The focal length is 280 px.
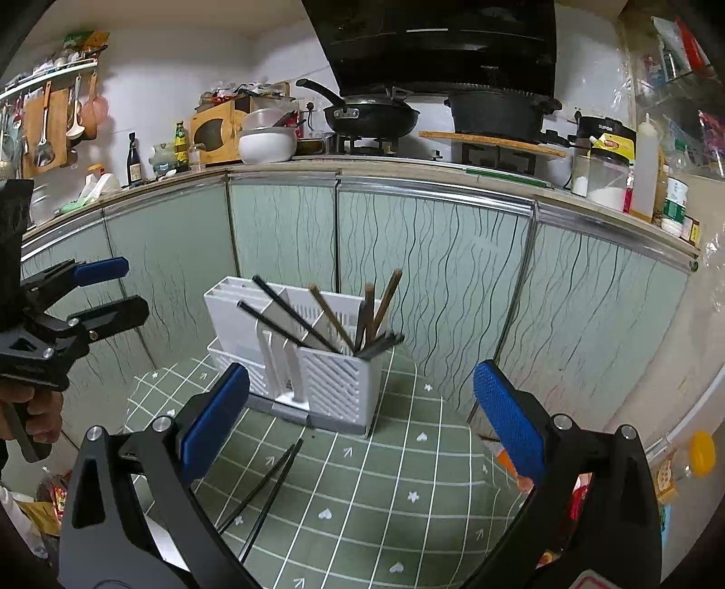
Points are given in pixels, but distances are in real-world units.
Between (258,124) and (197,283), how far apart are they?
559 millimetres

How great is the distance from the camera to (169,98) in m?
0.864

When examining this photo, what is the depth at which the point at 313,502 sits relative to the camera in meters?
0.263

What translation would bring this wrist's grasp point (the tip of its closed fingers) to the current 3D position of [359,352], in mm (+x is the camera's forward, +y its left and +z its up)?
(140, 2, -25)

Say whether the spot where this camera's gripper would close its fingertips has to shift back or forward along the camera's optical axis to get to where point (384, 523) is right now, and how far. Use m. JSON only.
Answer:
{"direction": "forward", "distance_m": 0.112}

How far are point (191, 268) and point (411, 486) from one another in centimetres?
87.0

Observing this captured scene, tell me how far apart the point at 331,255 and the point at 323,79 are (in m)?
0.994

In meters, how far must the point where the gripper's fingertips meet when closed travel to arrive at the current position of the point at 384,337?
0.085

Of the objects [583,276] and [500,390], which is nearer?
[500,390]

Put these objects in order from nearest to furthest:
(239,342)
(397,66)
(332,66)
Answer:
(239,342) → (397,66) → (332,66)

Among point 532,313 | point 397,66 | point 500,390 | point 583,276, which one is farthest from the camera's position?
point 397,66

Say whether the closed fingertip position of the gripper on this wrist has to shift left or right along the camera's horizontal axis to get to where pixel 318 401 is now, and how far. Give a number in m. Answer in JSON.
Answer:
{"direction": "left", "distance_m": 0.054}

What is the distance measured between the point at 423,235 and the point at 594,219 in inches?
14.63

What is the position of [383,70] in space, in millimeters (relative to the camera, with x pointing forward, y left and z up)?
(855, -95, 877)

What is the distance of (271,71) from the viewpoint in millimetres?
1160

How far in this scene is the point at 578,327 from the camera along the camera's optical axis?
0.457 metres

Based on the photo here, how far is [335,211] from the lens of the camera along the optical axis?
670 millimetres

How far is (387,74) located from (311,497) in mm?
1284

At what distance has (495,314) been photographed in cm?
56.6

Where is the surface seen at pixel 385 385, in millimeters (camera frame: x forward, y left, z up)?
(448, -43, -161)

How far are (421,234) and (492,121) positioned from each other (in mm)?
390

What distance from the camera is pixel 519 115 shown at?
0.539 m

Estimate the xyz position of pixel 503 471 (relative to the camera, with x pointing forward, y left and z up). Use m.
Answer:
(0.310, -0.216, -0.272)

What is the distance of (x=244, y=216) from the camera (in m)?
0.845

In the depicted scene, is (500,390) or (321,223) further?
(321,223)

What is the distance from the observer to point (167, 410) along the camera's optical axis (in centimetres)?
35.3

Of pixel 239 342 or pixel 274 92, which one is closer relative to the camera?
pixel 239 342
